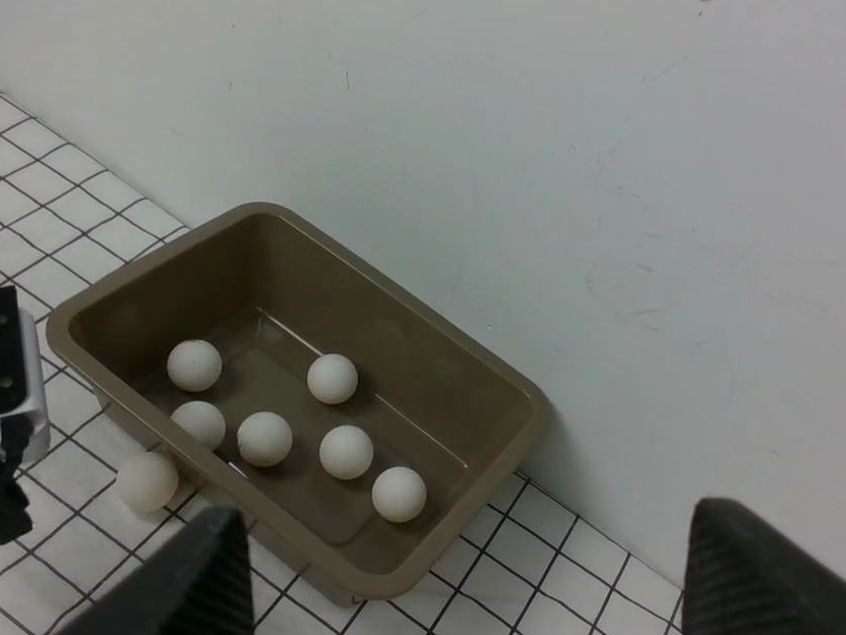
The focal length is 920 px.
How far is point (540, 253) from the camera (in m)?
0.63
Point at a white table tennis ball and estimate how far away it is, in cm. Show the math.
Position in the image: (346, 453)
Edges: (326, 471), (365, 432)
Size in the image = √((365 - 326)² + (471 - 432)²) = 55 px
True size ≈ 4.0 cm
Depth = focal length × true size / size in the image = 920 × 4.0 / 55 = 66.9 cm
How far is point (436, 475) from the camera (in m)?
0.72
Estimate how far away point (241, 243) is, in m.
0.74
